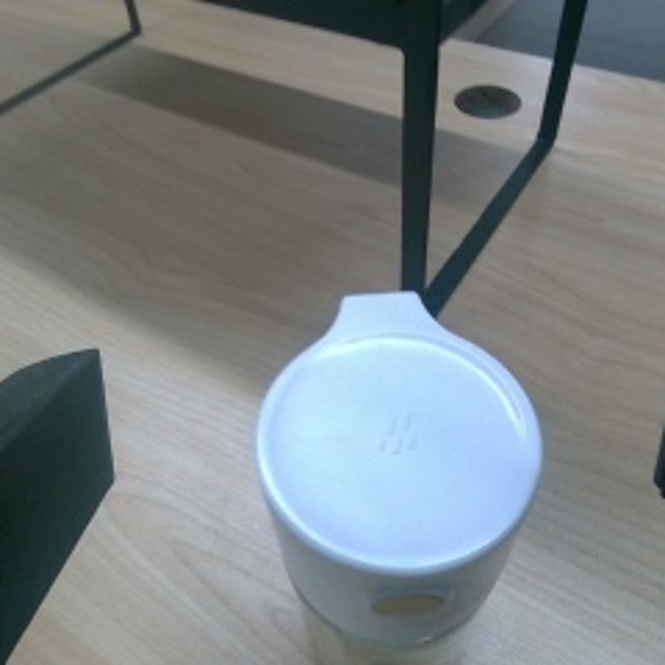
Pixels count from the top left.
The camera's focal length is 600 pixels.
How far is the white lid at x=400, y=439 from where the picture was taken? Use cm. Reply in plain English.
The z-distance from the camera to the white lid at x=400, y=439 is 14.3 cm.

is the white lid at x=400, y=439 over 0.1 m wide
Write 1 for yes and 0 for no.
0

